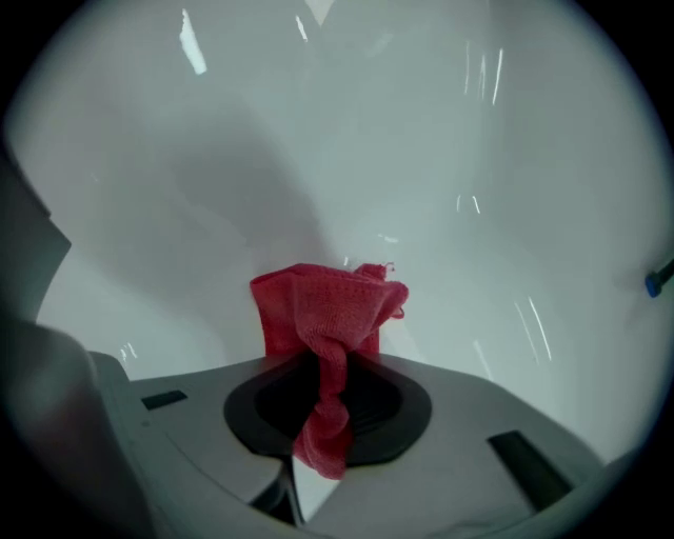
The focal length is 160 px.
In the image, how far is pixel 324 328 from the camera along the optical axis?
0.085 m

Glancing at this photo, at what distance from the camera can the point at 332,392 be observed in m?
0.090

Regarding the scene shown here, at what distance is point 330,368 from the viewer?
8.7cm

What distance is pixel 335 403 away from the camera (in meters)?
0.090
